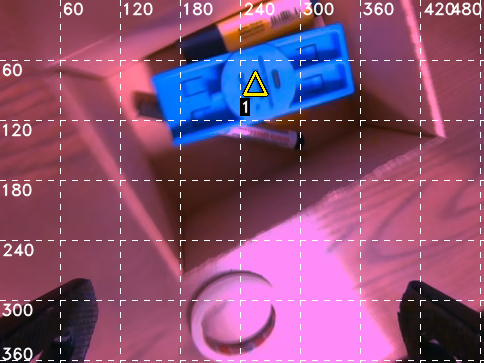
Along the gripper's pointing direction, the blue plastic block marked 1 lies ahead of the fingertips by six inches.
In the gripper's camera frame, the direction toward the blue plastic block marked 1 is up.
